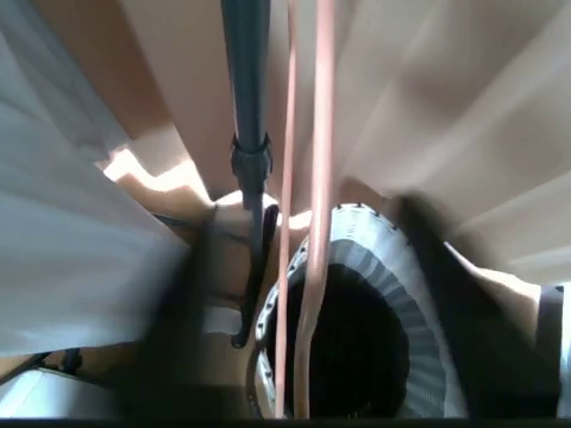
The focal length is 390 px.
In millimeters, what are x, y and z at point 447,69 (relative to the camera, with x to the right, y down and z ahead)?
(175, -155, 415)

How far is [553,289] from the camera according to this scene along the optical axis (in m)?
1.057

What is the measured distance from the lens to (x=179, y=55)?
19.86 inches

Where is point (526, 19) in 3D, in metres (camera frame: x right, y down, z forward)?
(0.211, -0.170, 0.336)

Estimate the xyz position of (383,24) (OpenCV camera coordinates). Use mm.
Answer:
(95, -183, 373)

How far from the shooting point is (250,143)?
243 mm

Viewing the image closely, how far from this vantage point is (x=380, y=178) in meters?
0.675

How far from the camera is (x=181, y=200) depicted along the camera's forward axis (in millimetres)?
1049

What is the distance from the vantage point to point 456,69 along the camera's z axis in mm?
412

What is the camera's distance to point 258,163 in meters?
0.272

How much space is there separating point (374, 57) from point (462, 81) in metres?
0.103

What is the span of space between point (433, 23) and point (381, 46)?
56 mm

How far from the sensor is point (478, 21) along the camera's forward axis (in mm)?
349

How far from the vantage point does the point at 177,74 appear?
1.782ft
